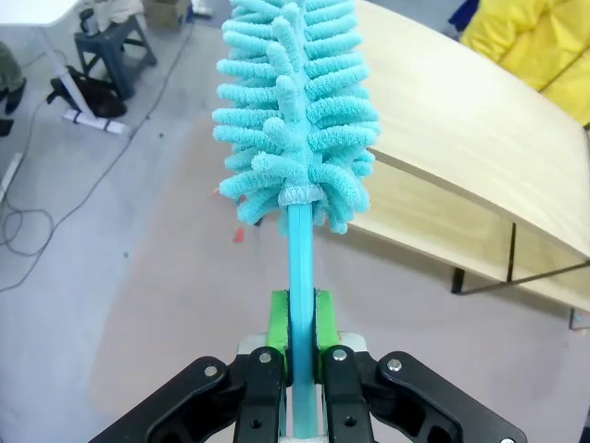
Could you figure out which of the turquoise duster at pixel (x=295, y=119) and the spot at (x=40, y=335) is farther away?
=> The spot at (x=40, y=335), by depth.
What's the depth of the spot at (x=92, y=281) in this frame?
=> Approximately 127 centimetres.
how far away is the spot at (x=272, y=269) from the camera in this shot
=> Depth: 56 centimetres.
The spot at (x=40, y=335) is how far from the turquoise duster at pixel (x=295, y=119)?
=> That's roughly 164 centimetres.
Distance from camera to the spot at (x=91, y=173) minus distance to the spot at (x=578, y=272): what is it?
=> 95 centimetres more distance.
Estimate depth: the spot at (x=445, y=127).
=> 28 centimetres or so.
